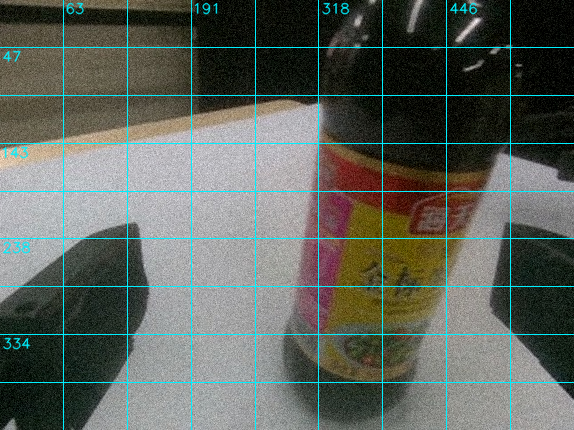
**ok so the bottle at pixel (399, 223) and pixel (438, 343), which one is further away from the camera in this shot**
pixel (438, 343)

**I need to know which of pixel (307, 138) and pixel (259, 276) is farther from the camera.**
pixel (307, 138)

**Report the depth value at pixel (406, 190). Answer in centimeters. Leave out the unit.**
12.1

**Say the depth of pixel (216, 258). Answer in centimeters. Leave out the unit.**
28.1

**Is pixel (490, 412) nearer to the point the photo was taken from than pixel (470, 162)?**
Nope

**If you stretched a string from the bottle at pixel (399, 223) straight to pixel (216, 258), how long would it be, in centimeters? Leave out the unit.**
18.0

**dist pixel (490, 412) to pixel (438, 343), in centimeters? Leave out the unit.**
4.5

